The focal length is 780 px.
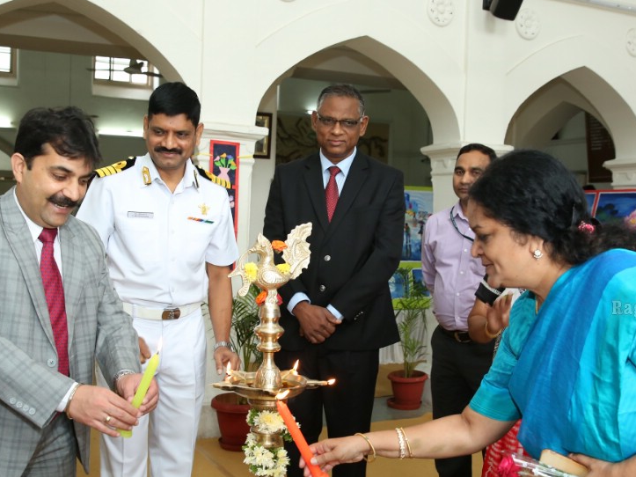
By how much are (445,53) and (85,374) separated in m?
5.08

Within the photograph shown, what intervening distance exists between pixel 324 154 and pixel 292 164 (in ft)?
0.52

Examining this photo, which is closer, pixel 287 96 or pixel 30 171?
pixel 30 171

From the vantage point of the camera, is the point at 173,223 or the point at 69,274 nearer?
the point at 69,274

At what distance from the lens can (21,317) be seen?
2126mm

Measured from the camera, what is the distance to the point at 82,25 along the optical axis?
722 centimetres

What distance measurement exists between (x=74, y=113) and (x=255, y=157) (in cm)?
592

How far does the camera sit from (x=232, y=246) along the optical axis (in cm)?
333

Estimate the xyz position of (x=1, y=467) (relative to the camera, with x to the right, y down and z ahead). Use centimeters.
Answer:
(-86, 62, 208)

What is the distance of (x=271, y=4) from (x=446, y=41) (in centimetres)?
162

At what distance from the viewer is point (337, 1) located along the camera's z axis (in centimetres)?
619

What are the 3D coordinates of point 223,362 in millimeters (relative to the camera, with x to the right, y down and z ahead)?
(-336, 441, 2746)

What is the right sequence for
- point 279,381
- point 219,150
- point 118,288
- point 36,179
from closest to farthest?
point 279,381 → point 36,179 → point 118,288 → point 219,150

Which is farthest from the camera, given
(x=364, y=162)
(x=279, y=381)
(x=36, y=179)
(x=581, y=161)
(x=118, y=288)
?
(x=581, y=161)

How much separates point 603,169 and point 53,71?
11078 millimetres

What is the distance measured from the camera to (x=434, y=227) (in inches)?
158

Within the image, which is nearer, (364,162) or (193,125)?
(193,125)

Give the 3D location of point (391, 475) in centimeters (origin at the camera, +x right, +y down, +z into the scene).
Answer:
(46, 149, 479)

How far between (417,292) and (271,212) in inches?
168

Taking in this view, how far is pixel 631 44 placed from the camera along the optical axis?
24.9 feet

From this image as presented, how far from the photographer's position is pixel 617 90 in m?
7.52

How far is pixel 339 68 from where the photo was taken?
30.4 feet

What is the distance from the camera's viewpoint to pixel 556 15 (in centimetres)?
716
